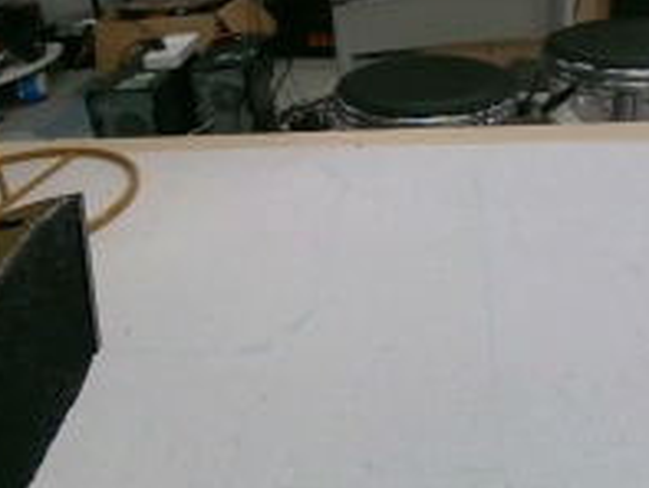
**how far away is pixel (364,80) from the camera in this shot**
1.28 metres.

**Please give distance of pixel (304,120) from pixel (466,156).**
1.79 metres.

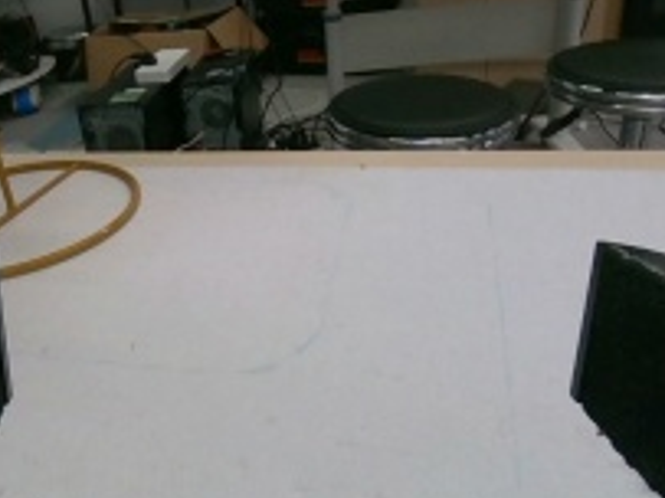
**how far away is pixel (158,227) from the camera in this shot**
0.39 metres.

**Please give distance of pixel (201,47) from pixel (378,283).**
2.30 metres.

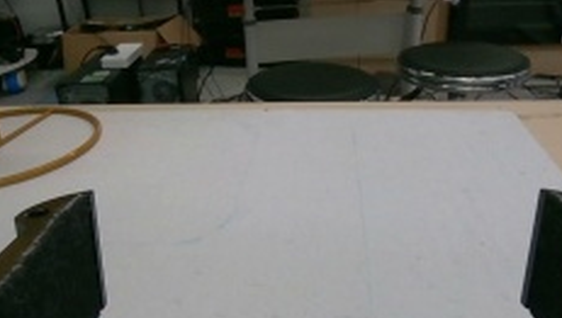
**how far away is pixel (349,154) from the camera in this shot**
0.36 metres.

**Please give distance of pixel (385,256) from pixel (468,134).**
0.17 metres.

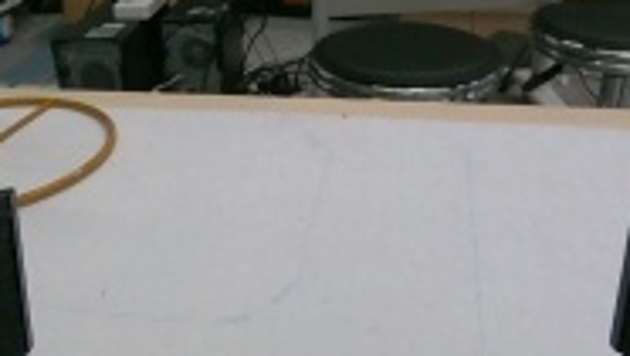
**how far away is pixel (93,110) from the camera in this shot**
0.46 metres.

**Please give distance of pixel (235,116) from pixel (133,344).**
0.21 metres.

